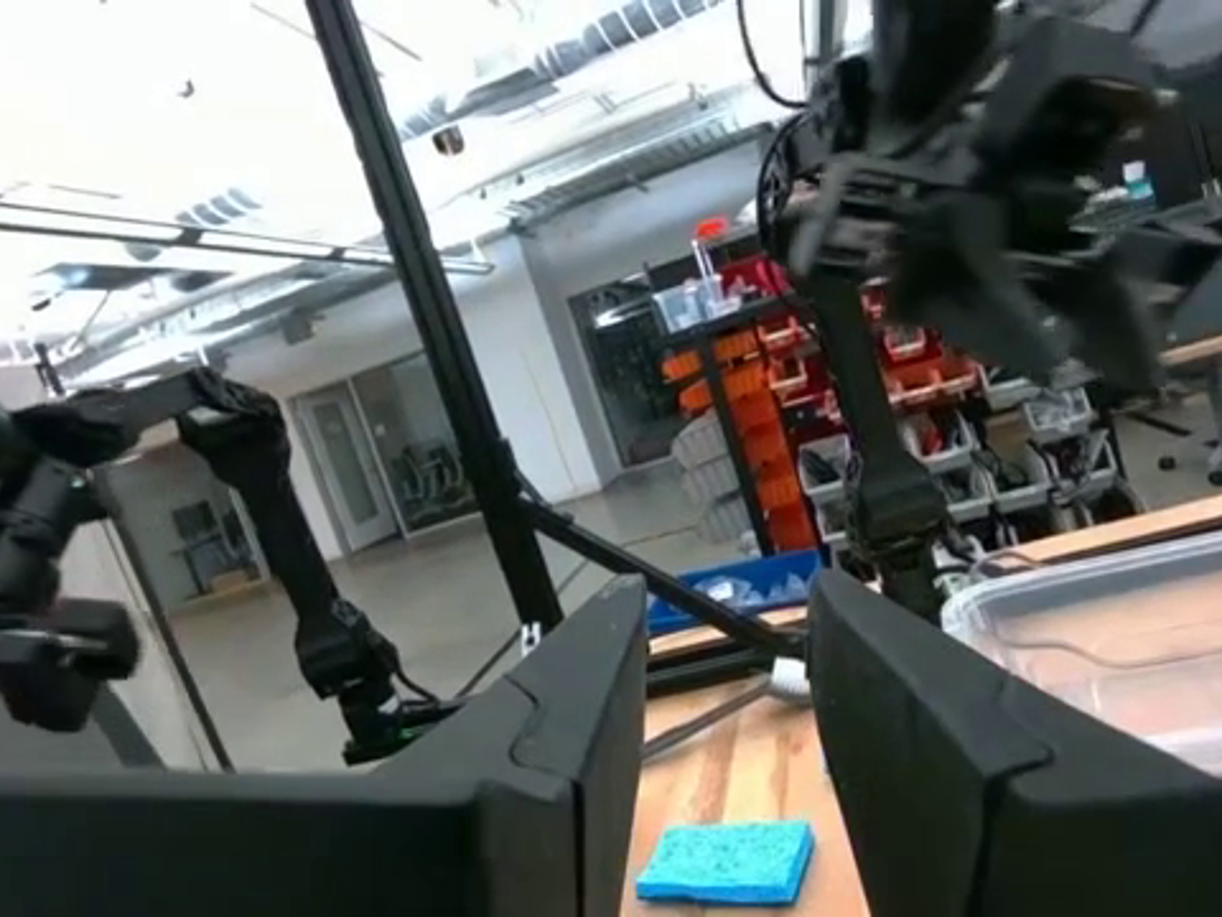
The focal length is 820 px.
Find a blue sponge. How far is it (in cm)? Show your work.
Position in the image: (724, 864)
Edges: (650, 862), (808, 862)
Apparent size = 808 - 650 = 158 px
Actual size: about 10.4 cm
Depth = focal length * actual size / apparent size = 820 * 10.4 / 158 = 54.0 cm
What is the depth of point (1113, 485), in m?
2.177
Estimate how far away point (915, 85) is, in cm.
38.1
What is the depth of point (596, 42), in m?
3.665
